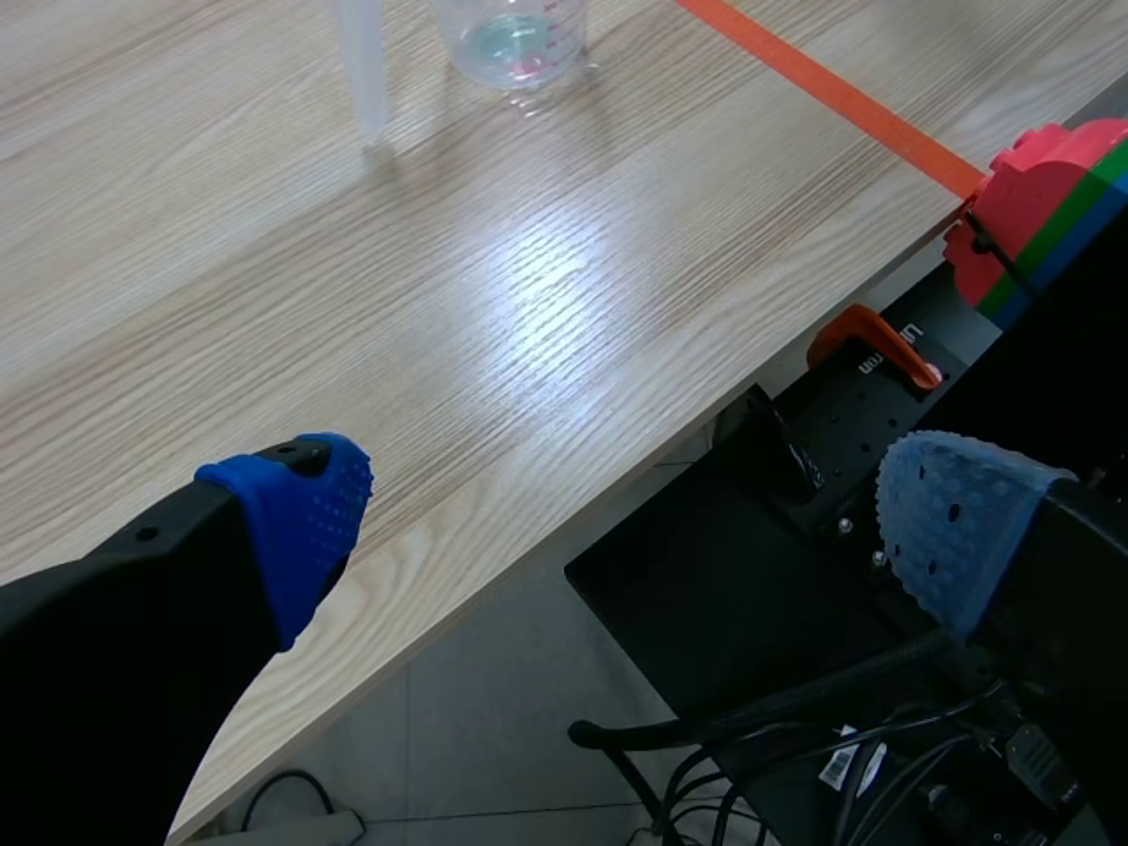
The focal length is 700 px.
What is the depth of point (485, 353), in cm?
29.6
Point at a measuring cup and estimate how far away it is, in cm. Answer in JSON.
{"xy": [503, 43], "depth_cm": 33.1}
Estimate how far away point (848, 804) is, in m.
0.40
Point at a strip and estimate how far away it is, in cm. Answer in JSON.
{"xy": [890, 131], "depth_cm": 33.4}
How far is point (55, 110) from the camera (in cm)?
37.3
